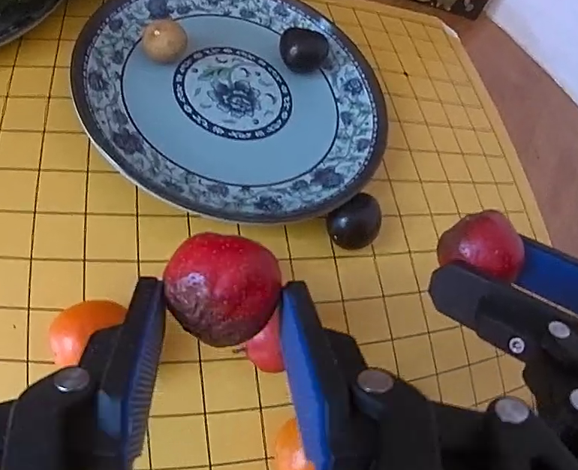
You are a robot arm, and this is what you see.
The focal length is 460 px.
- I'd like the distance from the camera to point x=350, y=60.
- 10.7 in or so.
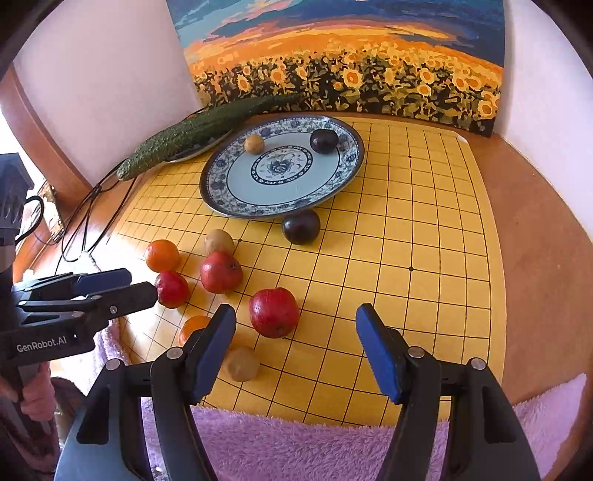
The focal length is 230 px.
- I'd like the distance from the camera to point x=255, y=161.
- 9.6 in or so.
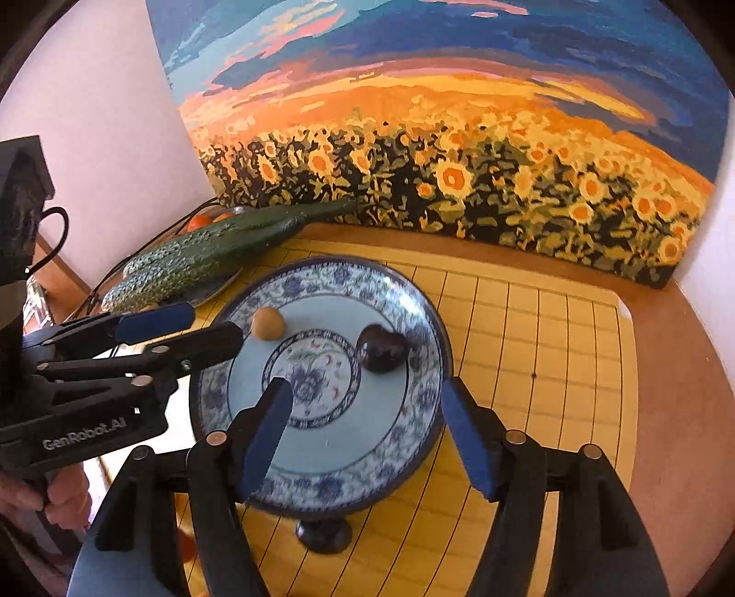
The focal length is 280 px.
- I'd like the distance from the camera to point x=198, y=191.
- 12.7 in or so.
